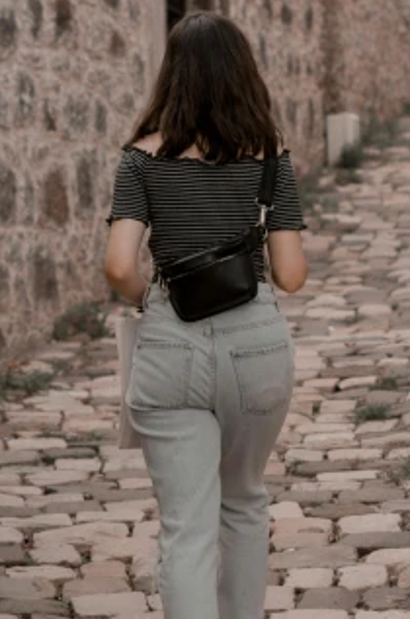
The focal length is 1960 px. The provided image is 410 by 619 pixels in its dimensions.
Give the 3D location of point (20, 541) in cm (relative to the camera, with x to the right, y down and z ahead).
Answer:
(-56, 71, 606)

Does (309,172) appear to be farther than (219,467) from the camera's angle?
Yes

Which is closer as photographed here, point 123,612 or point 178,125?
point 178,125

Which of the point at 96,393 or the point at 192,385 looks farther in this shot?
the point at 96,393

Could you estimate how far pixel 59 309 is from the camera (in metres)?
9.65

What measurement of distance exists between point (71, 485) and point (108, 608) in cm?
139

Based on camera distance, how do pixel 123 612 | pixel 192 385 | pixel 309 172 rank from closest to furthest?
pixel 192 385
pixel 123 612
pixel 309 172

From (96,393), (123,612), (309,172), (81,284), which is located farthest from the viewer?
(309,172)

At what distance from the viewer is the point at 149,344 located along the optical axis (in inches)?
173

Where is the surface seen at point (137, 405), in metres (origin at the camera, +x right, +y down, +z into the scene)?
(-0.15, 0.21, 4.39)

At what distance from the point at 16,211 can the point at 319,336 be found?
1.53 metres

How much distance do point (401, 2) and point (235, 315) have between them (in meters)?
13.9

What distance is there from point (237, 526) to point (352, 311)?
5.26 meters

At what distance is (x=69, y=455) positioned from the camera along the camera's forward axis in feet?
23.7

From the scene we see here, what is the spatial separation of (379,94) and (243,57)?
12.4 m

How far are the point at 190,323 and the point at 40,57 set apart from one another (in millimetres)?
5178

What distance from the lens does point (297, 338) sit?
9254mm

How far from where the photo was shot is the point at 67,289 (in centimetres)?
976

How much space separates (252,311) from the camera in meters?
4.40

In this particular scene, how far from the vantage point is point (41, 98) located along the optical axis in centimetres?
937

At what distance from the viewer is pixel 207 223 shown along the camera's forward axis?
441cm

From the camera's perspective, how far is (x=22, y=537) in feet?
20.0
